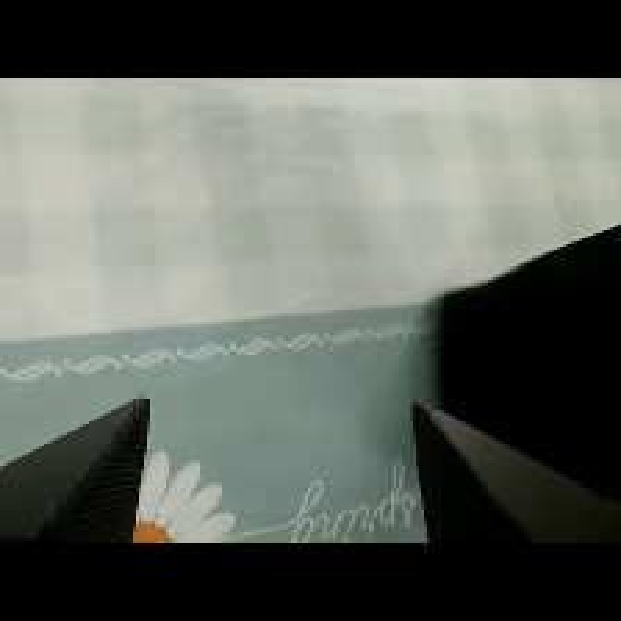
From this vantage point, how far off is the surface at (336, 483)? Around 43.8 centimeters.
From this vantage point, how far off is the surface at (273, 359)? Around 44.2 centimeters.
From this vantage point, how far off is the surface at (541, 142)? Around 58.1 centimeters.
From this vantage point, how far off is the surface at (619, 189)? Around 60.4 centimeters.
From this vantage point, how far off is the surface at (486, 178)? Around 54.9 centimeters.
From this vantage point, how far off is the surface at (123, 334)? Around 40.9 centimeters.
